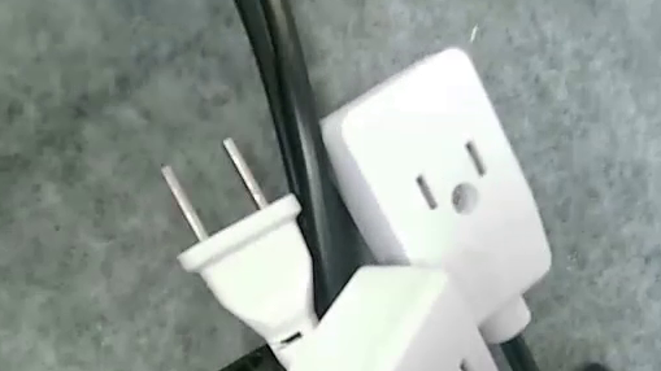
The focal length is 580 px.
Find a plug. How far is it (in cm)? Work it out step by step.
Position in the image: (436, 193)
Endpoints: (386, 82), (503, 341)
Size in pixels = sqrt((503 - 386)^2 + (341 - 82)^2) = 284 px
Physical size ≈ 5.6 cm
Depth = focal length * physical size / size in pixels = 580 * 5.6 / 284 = 11.4 cm
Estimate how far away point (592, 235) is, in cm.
14.3
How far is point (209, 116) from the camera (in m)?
0.12
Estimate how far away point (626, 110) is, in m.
0.14
